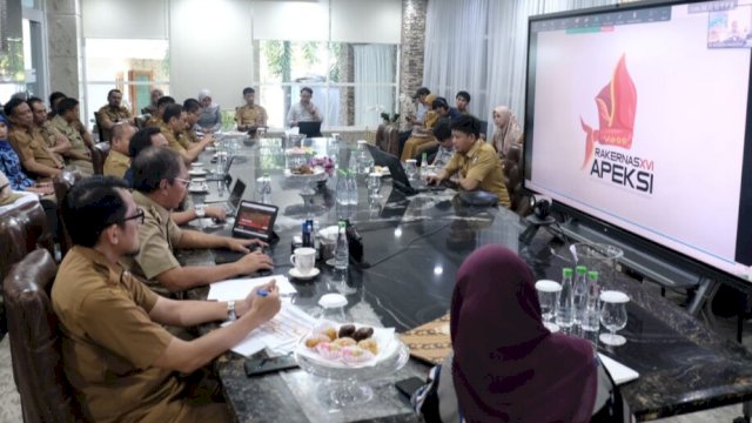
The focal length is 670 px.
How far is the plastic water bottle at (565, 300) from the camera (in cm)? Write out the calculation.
Edges: (567, 267), (565, 333)
Real size: about 18.8 cm
Size in the image = sqrt((567 - 565)^2 + (333 - 267)^2) = 66 px
Distance from the camera = focal length * real size / size in the image = 670 * 18.8 / 66 = 190.8 cm
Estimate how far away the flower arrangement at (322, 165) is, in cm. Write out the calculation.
Edges: (309, 165), (334, 165)
Real size: about 17.6 cm
Size in the image = 334 - 309 = 25 px
Distance from the camera = focal length * real size / size in the image = 670 * 17.6 / 25 = 471.7 cm
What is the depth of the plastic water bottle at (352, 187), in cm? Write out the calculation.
Edges: (352, 170), (353, 205)
Real size: about 19.7 cm
Size in the image = sqrt((353 - 352)^2 + (205 - 170)^2) = 35 px
Distance from the camera = focal length * real size / size in the image = 670 * 19.7 / 35 = 377.1 cm
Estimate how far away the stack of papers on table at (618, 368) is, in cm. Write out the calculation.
Edges: (597, 354), (639, 376)
Real size: about 11.7 cm
Size in the image = sqrt((639 - 597)^2 + (376 - 354)^2) = 47 px
Distance from the camera = focal length * real size / size in the image = 670 * 11.7 / 47 = 166.8 cm
